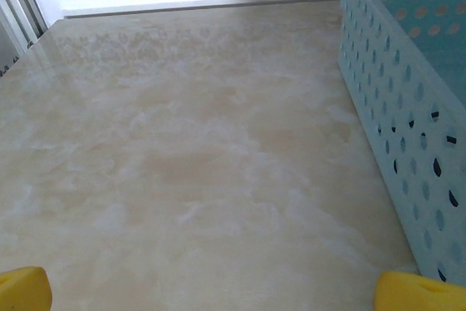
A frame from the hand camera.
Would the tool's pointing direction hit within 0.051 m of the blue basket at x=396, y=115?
nope
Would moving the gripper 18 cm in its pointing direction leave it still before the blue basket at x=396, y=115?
nope
